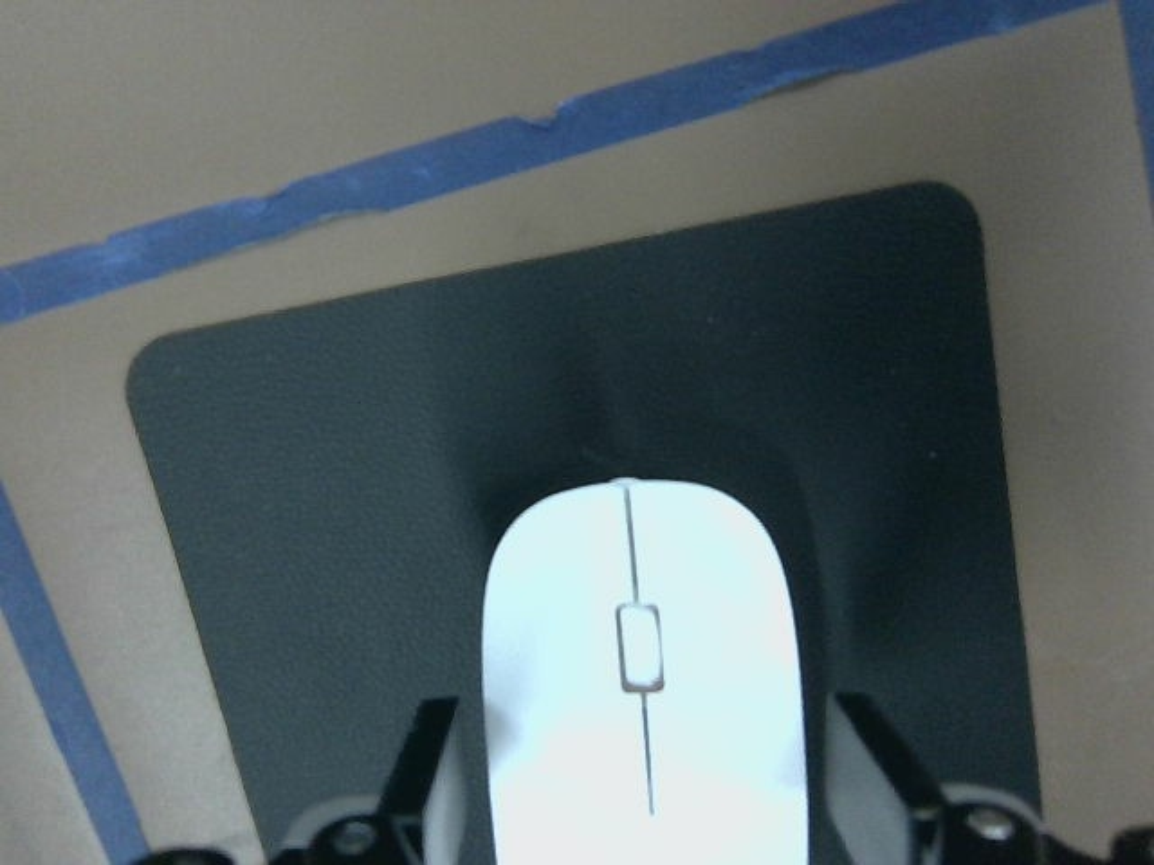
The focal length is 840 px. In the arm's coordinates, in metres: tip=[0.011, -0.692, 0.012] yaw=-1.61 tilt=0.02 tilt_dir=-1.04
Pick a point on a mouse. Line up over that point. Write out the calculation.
Mouse: at (641, 703)
Where the gripper would land: (642, 734)
Gap right in the picture ≈ 0.000 m
Gap up in the picture ≈ 0.008 m
Picture right, in the arm's axes = (cos(yaw), sin(yaw)) = (cos(-1.61), sin(-1.61)) = (-0.039, -0.999)
Picture up, in the arm's axes = (-sin(yaw), cos(yaw)) = (0.999, -0.039)
Move = gap right × picture right + gap up × picture up = 0.000 × (-0.039, -0.999) + 0.008 × (0.999, -0.039) = (0.008, 0.000) m
New position = tip + move = (0.011, -0.692) + (0.008, 0.000) = (0.019, -0.692) m
Distance to move = √(0.008² + 0.000²) = 0.008 m
Lined up before moving (within 0.02 m)? 0.008 < 0.02, so yes
